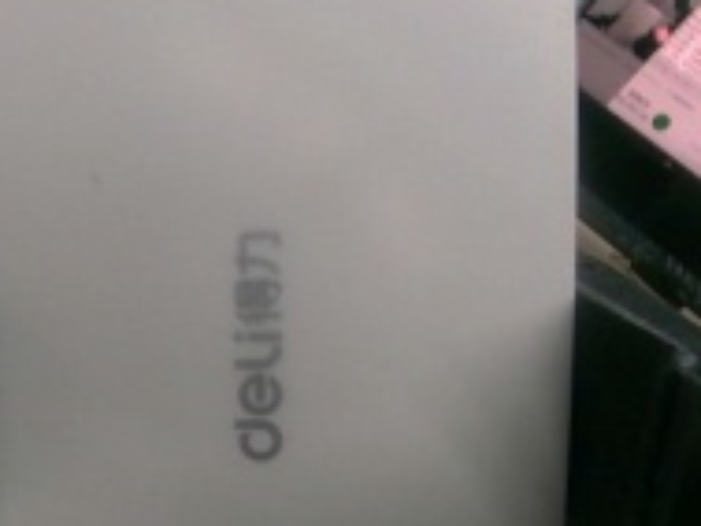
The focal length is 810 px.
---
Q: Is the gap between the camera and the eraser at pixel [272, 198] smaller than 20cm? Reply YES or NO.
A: YES
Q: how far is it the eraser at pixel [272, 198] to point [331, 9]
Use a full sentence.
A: The real-world distance between the eraser at pixel [272, 198] and point [331, 9] is approximately 2.1cm.
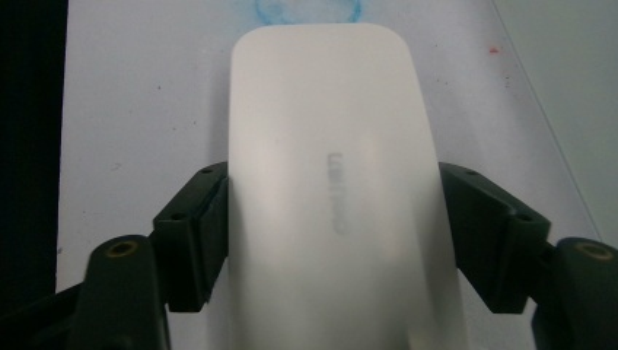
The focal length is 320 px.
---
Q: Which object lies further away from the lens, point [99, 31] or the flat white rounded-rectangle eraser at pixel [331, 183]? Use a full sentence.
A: Depth comparison of point [99, 31] and the flat white rounded-rectangle eraser at pixel [331, 183]: the farther is point [99, 31].
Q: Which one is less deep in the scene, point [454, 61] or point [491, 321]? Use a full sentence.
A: Checking point [454, 61] against point [491, 321], the one with less depth is point [491, 321].
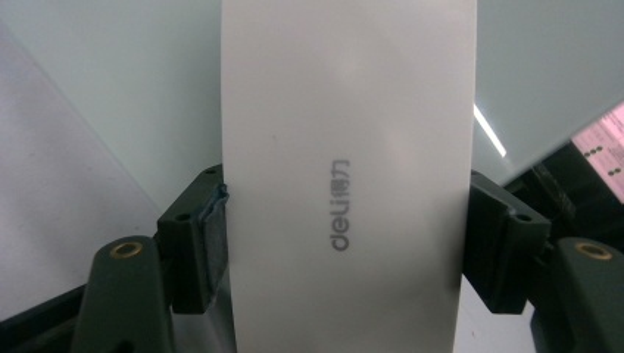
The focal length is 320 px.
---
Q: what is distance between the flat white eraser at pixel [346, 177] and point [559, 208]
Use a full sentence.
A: The 3D distance between the flat white eraser at pixel [346, 177] and point [559, 208] comes to 132.1cm.
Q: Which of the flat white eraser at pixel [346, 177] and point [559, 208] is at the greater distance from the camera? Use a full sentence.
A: Looking at the flat white eraser at pixel [346, 177] and point [559, 208], the one further back is point [559, 208].
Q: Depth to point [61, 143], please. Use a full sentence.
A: The camera is separated from point [61, 143] by 10.9cm.
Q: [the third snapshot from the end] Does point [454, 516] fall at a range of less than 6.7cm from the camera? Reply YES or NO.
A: NO
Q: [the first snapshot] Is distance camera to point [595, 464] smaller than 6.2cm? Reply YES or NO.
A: NO
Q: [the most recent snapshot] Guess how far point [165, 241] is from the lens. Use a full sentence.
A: Point [165, 241] has a depth from the camera of 6.8cm.
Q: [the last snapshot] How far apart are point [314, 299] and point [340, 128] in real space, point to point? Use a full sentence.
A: Point [314, 299] and point [340, 128] sit about 4.7cm from each other.
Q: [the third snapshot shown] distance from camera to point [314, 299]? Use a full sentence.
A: Along the camera's viewing axis, point [314, 299] is 8.8cm out.
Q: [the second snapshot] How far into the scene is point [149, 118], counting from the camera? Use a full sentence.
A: The estimated depth of point [149, 118] from the camera is 12.5cm.
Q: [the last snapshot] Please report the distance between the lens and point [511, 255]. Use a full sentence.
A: As far as I can tell, point [511, 255] is 7.0cm from the camera.
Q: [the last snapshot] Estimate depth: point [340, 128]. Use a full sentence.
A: The estimated depth of point [340, 128] from the camera is 8.3cm.
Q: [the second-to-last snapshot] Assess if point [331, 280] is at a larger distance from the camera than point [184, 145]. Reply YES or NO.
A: NO
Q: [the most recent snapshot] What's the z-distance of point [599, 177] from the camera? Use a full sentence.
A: Point [599, 177] has a depth from the camera of 124.8cm.
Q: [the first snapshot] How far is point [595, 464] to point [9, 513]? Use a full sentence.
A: The estimated distance from point [9, 513] to point [595, 464] is 6.2cm.
